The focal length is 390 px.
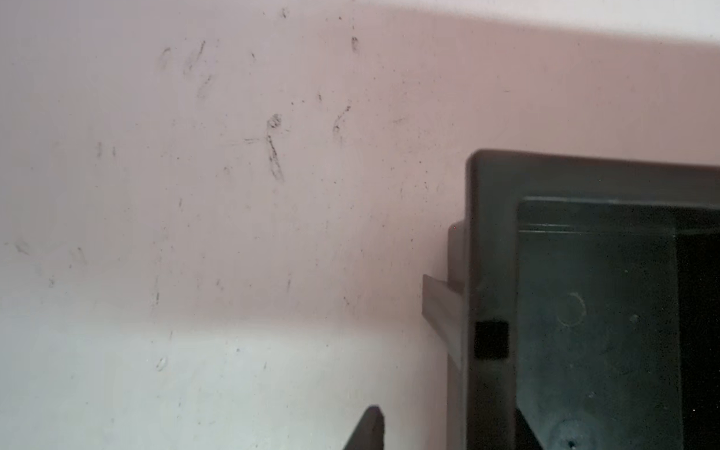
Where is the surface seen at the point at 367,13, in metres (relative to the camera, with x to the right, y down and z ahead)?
(0.004, -0.080, 0.156)

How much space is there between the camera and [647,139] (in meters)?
0.147

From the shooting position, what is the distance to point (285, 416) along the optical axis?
5.91 inches

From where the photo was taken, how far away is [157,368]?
0.152m

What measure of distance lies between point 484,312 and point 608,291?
11.0 cm

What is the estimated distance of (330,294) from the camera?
151 mm

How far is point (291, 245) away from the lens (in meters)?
0.153

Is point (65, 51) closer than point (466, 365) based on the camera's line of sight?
No

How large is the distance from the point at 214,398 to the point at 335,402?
0.042 metres

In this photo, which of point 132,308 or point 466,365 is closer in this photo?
point 466,365

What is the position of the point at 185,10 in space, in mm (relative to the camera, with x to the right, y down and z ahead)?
(-63, -75, 159)

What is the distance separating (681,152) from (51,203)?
0.806 ft

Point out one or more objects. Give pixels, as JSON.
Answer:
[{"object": "end black bin", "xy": [487, 242]}]

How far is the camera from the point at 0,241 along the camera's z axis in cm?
15.7

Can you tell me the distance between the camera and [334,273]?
15.1 centimetres

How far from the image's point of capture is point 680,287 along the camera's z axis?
138 mm

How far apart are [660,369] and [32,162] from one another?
0.244 metres
